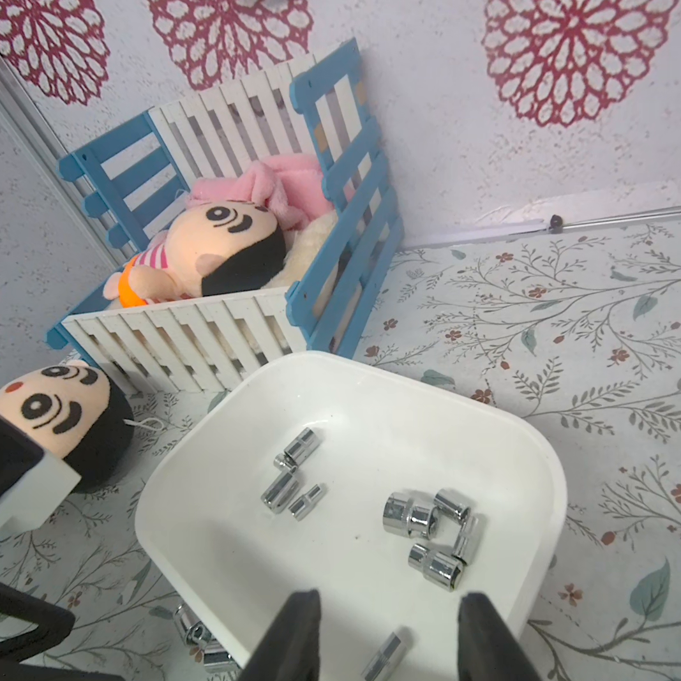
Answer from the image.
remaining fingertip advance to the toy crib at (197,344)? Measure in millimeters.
322
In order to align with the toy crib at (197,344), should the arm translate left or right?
left
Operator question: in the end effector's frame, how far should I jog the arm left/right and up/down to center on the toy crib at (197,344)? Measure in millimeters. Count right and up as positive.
-186, -73
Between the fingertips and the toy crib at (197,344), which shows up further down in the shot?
the fingertips
